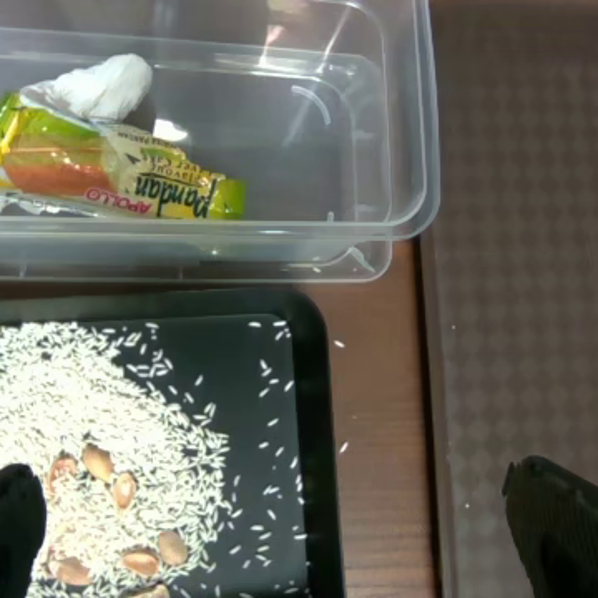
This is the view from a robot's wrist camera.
Before approaching the green-and-orange wrapper, the arm must first move 8.9 centimetres to the left and 1.3 centimetres up.
The along-axis distance from the fingertips to the green-and-orange wrapper works out to 20.4 centimetres.
